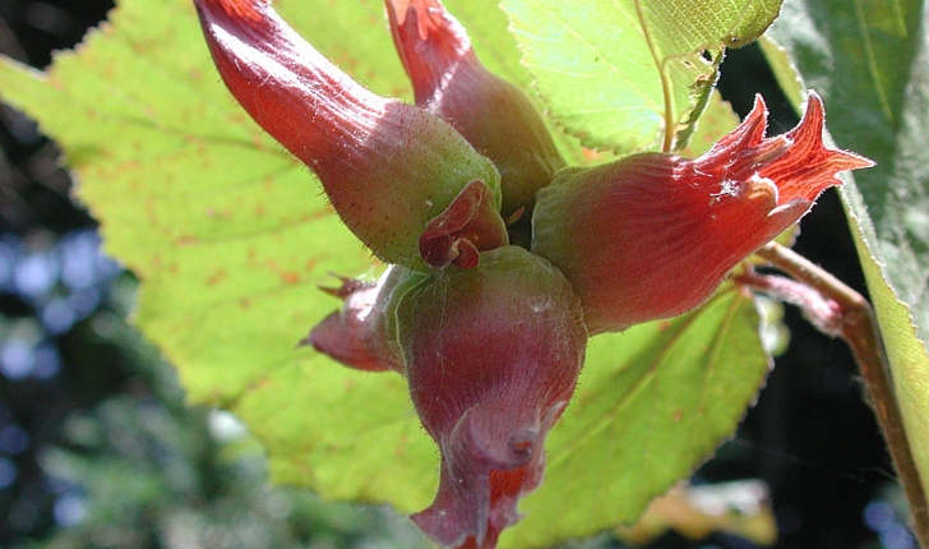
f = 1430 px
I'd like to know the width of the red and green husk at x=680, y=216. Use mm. 20 mm.
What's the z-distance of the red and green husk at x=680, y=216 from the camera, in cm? 18.6 cm.
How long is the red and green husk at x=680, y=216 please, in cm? 4.2 cm.
